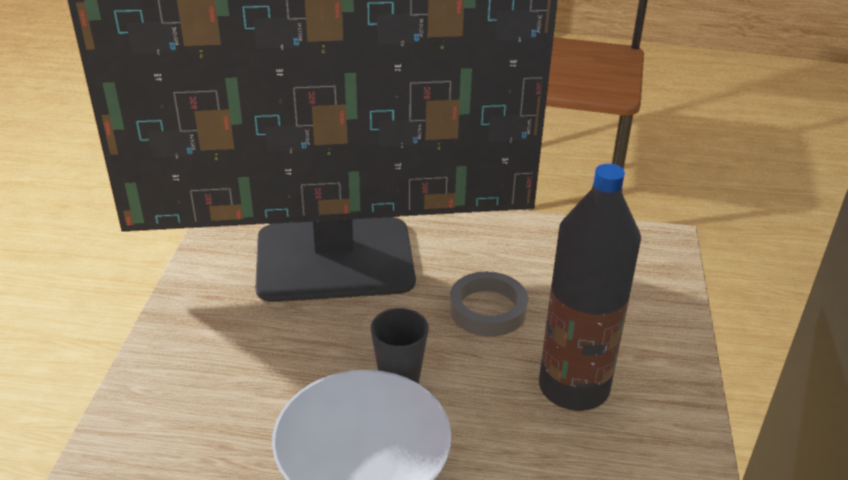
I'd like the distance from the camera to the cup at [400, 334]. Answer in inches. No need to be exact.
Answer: The distance between the lens and the cup at [400, 334] is 44 in.
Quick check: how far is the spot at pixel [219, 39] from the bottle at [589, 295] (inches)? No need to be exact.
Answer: Going straight from the spot at pixel [219, 39] to the bottle at [589, 295] covers 21 in.
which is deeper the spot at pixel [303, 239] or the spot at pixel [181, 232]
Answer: In terms of distance to the camera, between the spot at pixel [303, 239] and the spot at pixel [181, 232] the larger belongs to the spot at pixel [181, 232].
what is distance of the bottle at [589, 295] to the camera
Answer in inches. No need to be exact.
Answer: The photo places the bottle at [589, 295] at a depth of 38 in.
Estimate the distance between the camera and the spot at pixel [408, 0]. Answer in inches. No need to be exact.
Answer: The spot at pixel [408, 0] has a depth from the camera of 42 in.
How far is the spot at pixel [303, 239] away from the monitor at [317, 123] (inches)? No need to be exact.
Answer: The estimated distance from the monitor at [317, 123] to the spot at pixel [303, 239] is 9 in.
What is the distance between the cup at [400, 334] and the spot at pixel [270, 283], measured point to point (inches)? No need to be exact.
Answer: The estimated distance from the spot at pixel [270, 283] to the cup at [400, 334] is 9 in.
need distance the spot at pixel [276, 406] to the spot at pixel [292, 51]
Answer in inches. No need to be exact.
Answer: The actual distance between the spot at pixel [276, 406] and the spot at pixel [292, 51] is close to 17 in.
